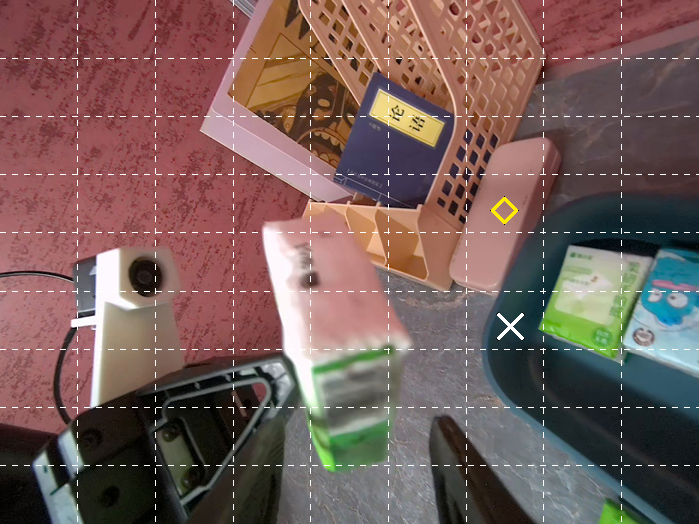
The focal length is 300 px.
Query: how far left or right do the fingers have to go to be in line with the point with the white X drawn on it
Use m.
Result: right by 0.134 metres
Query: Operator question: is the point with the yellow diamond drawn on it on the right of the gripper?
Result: yes
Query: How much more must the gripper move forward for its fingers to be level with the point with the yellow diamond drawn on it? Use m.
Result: 0.250 metres
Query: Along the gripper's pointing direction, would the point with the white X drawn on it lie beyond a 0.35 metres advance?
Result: no
